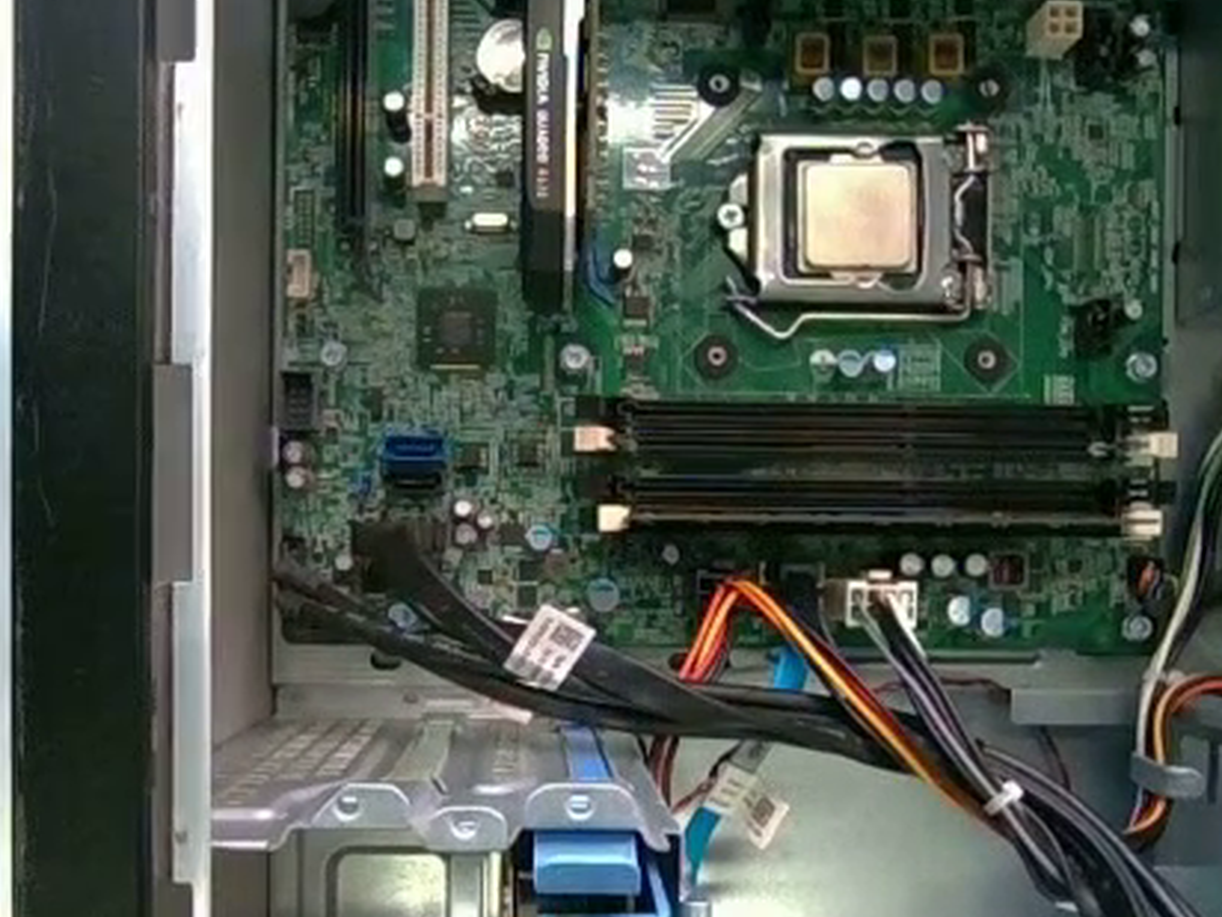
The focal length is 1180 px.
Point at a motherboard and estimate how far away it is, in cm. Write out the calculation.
Position in the image: (725, 191)
Edges: (283, 256), (1167, 256)
Apparent size = 1167 − 283 = 884 px
Real size ≈ 24.5 cm
Depth = focal length × real size / apparent size = 1180 × 24.5 / 884 = 32.7 cm
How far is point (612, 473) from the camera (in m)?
0.316
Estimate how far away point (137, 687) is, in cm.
16.6
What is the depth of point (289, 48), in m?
0.321
